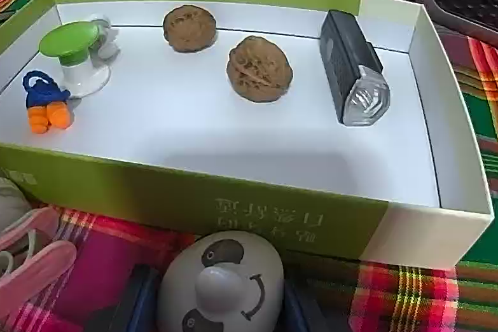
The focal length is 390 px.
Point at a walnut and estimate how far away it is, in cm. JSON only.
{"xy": [259, 70], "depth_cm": 16.9}
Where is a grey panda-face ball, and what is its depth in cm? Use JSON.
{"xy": [220, 294], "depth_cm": 10.2}
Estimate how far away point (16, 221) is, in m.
0.131
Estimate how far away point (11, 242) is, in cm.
12.7
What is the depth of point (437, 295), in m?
0.116
